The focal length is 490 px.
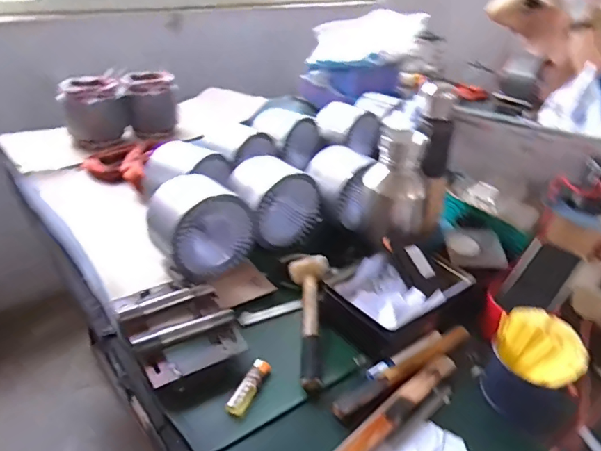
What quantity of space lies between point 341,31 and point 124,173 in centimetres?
99.3

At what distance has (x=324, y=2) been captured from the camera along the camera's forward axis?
8.020 feet

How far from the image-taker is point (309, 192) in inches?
35.46

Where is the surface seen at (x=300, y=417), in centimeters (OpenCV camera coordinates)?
(0.0, 24.1, 60.0)

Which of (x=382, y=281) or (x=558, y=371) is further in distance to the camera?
(x=382, y=281)

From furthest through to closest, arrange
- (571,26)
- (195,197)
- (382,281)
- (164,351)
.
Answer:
(571,26), (195,197), (382,281), (164,351)

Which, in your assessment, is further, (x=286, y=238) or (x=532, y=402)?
(x=286, y=238)

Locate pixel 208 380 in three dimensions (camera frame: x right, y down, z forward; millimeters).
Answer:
(-119, 201, 628)

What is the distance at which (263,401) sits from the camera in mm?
612

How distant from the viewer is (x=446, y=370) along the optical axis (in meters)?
0.66

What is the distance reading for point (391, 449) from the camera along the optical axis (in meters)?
0.55

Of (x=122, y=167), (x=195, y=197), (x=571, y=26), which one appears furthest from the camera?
(x=571, y=26)

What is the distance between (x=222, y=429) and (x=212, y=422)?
0.02 meters

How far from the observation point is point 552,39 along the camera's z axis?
194.9 cm

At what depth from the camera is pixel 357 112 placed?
4.240 ft

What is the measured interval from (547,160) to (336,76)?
0.86 m

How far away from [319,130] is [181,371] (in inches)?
29.33

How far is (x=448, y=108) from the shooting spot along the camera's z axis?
2.914 ft

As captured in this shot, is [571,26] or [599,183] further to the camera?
[571,26]

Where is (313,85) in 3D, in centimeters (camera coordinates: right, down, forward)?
(4.4, -47.2, 165.1)

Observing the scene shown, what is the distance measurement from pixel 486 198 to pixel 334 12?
1.91 meters

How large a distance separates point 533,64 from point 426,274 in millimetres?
1279

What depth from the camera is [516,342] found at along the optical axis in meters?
0.62
